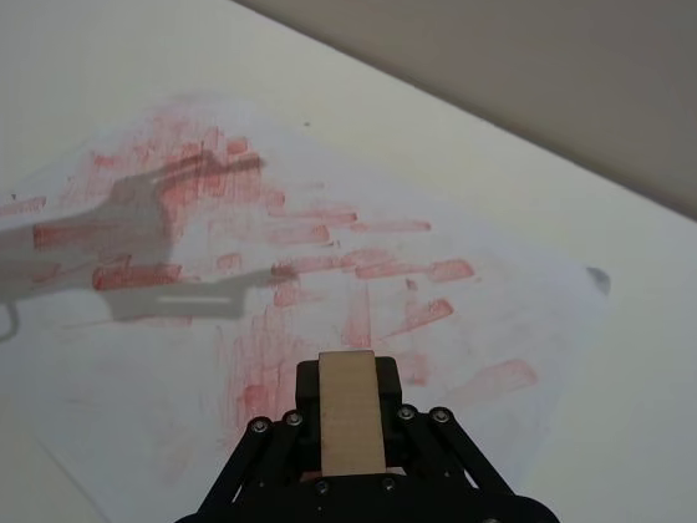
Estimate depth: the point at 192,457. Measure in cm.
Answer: 18.0 centimetres
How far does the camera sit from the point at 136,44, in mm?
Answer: 338 millimetres
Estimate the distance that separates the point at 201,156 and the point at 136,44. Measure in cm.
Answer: 13.8 centimetres
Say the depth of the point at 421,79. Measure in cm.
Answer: 32.0 centimetres
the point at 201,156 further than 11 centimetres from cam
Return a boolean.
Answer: True
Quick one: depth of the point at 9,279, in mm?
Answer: 228 millimetres
